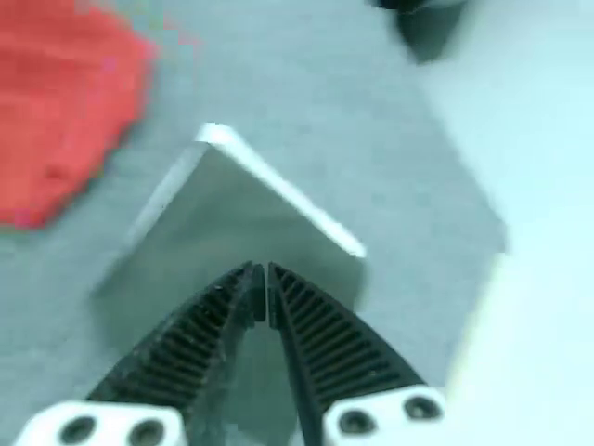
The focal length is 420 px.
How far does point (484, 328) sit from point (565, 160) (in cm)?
26.4

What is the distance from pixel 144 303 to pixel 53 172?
0.099 metres

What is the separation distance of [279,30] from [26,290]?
0.283 meters

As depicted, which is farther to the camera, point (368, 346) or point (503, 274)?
point (503, 274)

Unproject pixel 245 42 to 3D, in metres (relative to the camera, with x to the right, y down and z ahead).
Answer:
(-0.038, -0.146, 0.352)

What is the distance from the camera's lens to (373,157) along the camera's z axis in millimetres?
443

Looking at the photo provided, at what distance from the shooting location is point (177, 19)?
12.45 inches

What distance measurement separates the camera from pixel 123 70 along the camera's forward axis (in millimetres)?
292

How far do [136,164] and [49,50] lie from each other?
0.282 ft

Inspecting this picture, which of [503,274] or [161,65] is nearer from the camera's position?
[161,65]

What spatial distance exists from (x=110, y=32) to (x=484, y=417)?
532mm

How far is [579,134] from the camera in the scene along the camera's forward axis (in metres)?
0.596

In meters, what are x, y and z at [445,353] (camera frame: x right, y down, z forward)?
(0.184, 0.163, 0.508)

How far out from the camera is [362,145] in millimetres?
433

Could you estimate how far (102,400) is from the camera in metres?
0.078

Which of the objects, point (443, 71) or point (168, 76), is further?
point (443, 71)

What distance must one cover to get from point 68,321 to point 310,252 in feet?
0.565

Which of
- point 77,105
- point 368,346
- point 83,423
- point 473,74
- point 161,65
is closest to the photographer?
point 83,423

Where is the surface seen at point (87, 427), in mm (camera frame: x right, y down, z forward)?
(-35, 36, 73)

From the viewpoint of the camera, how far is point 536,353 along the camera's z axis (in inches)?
19.32

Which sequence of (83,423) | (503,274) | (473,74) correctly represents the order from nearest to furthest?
(83,423)
(503,274)
(473,74)

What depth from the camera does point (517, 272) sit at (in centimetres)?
56.0

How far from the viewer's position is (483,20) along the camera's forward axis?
85.7 cm
